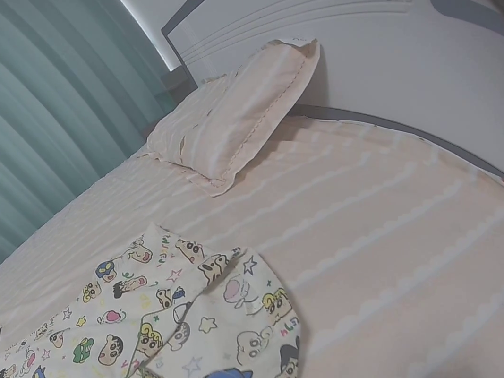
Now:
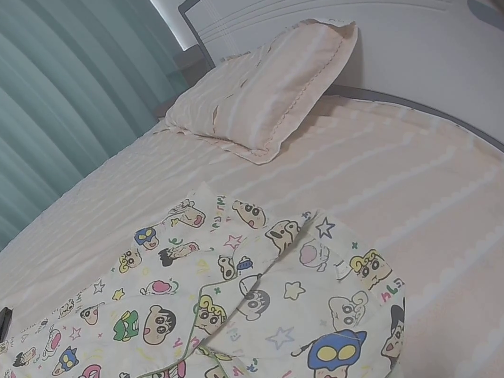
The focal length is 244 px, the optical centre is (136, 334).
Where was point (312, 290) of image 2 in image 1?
[223, 325]
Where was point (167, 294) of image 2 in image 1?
[117, 322]
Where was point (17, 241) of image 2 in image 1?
[12, 259]
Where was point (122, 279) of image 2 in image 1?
[84, 307]
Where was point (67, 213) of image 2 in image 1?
[55, 235]
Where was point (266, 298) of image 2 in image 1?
[188, 330]
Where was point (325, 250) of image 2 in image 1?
[246, 286]
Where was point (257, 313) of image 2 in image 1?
[180, 344]
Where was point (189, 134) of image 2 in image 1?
[163, 162]
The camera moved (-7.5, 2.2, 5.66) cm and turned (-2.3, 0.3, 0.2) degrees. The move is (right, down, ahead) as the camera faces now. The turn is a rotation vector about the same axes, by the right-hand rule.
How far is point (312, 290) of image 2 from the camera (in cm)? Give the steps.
In image 1: (223, 325)
Lens distortion: too large to triangulate
Estimated depth ≈ 20.7 cm
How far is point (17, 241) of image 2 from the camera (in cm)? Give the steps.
In image 1: (12, 259)
Lens distortion: too large to triangulate
Estimated depth ≈ 115.8 cm
